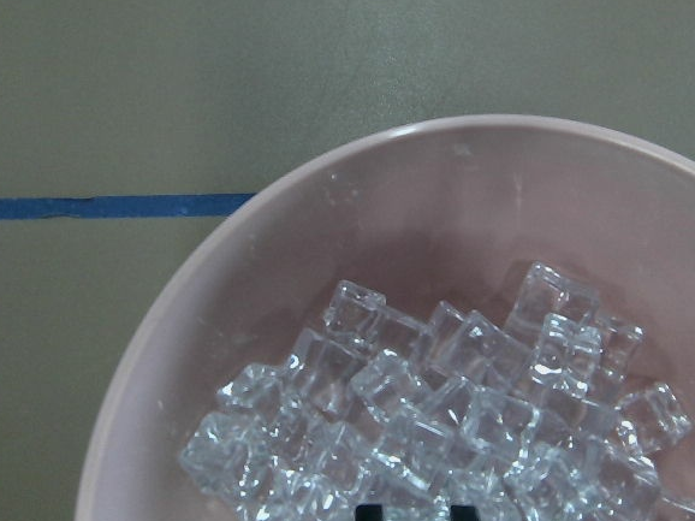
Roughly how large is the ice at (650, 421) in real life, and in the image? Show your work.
Physical size ≈ 2.1 cm
Edges: (636, 392), (664, 448)
Size in pixels = sqrt((664 - 636)^2 + (448 - 392)^2) = 63 px
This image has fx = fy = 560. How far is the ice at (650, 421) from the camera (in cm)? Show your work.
Distance from the camera = focal length * physical size / size in pixels = 560 * 2.1 / 63 = 18.7 cm
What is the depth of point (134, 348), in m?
0.14
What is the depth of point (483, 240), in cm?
19.5
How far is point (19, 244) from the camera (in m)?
0.24
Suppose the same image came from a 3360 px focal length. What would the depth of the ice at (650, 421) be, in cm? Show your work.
Distance from the camera = focal length * physical size / size in pixels = 3360 * 2.1 / 63 = 112.0 cm
